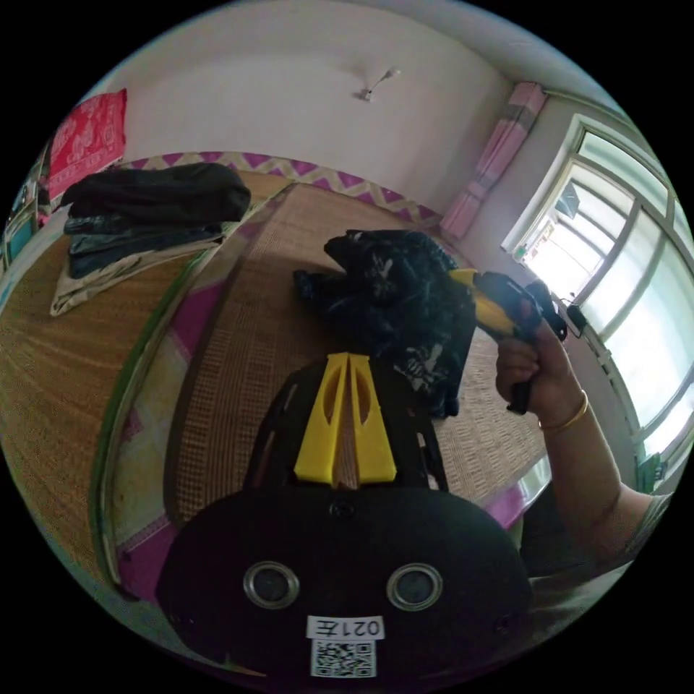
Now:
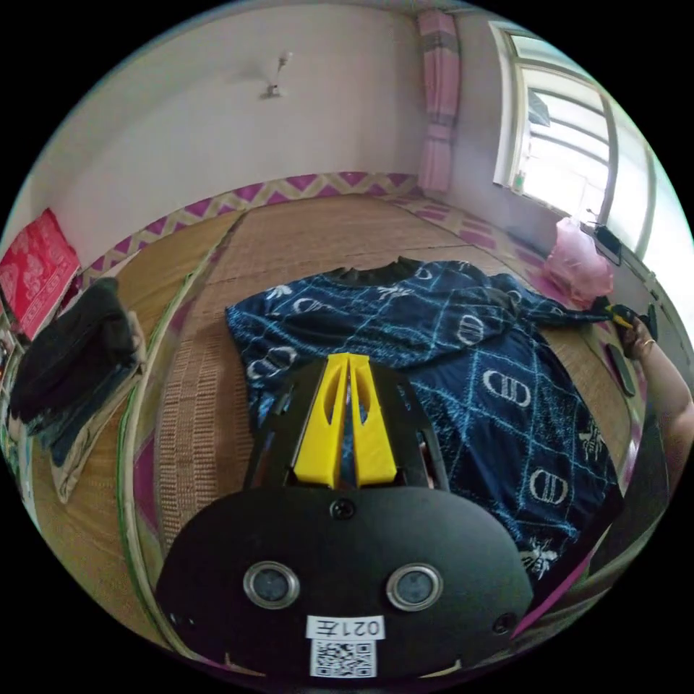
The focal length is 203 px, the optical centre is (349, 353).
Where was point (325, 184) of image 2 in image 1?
[366, 191]
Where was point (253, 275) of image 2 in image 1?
[313, 234]
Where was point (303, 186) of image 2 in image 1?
[348, 184]
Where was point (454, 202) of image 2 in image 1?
[462, 249]
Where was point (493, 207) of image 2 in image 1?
[489, 264]
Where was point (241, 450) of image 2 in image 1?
[311, 312]
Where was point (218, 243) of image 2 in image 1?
[276, 199]
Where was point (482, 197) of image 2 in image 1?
[484, 253]
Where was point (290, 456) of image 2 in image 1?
on the gripper
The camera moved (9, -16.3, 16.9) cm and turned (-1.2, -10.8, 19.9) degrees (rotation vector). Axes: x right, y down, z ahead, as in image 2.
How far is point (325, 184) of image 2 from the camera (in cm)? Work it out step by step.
Match in image 1: (366, 191)
Lens distortion: too large to triangulate
Depth by eye: about 113.2 cm
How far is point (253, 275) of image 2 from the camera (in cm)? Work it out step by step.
Match in image 1: (313, 234)
Lens distortion: too large to triangulate
Depth by eye: about 40.9 cm
